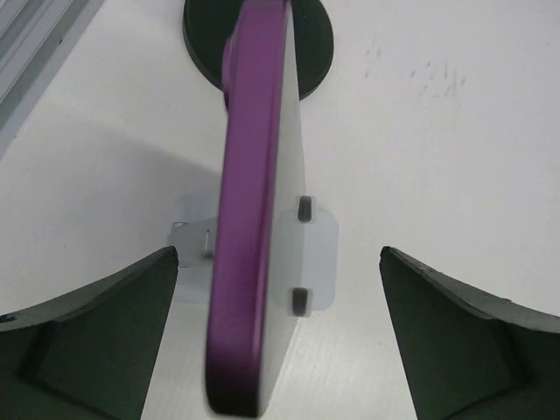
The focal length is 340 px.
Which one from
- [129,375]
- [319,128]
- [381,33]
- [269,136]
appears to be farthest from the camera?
[381,33]

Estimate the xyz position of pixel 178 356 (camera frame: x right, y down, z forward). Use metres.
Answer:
(-0.060, 0.081, 0.197)

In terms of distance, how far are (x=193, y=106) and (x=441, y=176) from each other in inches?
7.96

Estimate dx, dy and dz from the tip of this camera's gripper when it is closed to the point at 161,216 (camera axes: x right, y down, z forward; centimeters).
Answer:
(-7.2, -1.7, 5.8)

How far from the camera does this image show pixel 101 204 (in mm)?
199

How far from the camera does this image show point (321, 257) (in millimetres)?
236

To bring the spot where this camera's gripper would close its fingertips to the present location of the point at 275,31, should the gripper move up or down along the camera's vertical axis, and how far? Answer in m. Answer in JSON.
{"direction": "up", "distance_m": 0.054}

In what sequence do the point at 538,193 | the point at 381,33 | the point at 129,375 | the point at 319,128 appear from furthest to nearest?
the point at 538,193 → the point at 381,33 → the point at 319,128 → the point at 129,375

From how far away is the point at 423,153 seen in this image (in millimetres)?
281

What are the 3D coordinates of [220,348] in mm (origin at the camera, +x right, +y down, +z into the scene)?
(-10, 22, 57)

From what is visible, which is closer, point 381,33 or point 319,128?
point 319,128

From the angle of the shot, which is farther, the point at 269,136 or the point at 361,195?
the point at 361,195

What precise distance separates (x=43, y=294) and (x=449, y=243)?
27.8 cm

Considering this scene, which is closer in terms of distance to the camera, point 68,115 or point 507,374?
point 507,374

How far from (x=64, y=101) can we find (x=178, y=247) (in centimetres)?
11.0

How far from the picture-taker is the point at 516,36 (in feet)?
1.147

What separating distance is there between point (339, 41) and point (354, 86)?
0.039 m

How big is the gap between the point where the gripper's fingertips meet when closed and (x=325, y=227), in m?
0.097

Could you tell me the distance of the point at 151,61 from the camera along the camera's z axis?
223 millimetres

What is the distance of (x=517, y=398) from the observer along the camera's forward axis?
0.214 ft

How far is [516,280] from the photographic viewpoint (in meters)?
0.289

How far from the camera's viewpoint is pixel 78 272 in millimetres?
189

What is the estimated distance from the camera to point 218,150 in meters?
0.226

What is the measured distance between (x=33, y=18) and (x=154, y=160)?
11.8 cm

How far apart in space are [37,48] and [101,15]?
1.74 inches

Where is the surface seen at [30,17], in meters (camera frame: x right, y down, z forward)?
(-0.158, -0.124, 0.213)

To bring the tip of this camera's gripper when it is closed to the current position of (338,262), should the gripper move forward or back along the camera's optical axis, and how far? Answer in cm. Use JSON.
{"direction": "forward", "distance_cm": 9.0}
